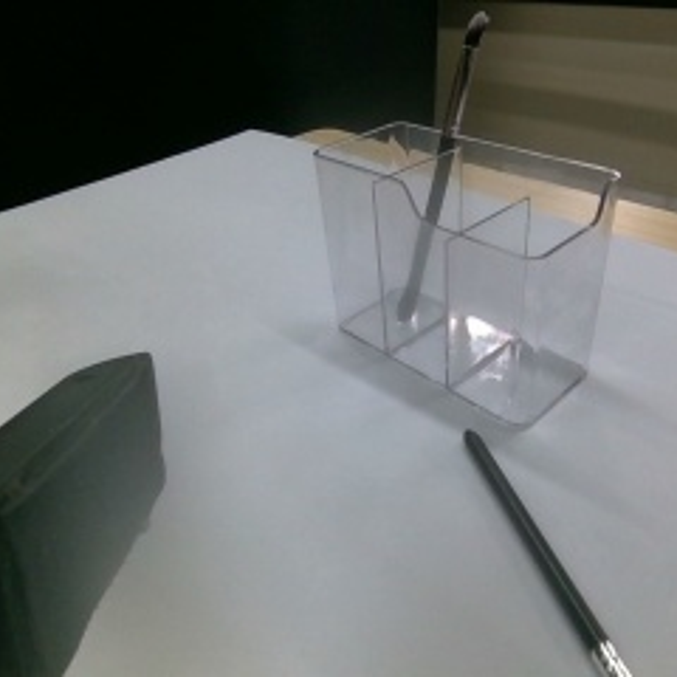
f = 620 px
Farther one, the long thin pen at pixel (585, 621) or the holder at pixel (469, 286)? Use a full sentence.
From the camera's viewpoint, the farther of the long thin pen at pixel (585, 621) and the holder at pixel (469, 286) is the holder.

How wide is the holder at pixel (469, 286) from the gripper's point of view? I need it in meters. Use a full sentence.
The estimated width of the holder at pixel (469, 286) is 0.132 meters.

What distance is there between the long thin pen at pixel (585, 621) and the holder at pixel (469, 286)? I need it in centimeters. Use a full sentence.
The distance of the long thin pen at pixel (585, 621) from the holder at pixel (469, 286) is about 12.7 centimeters.

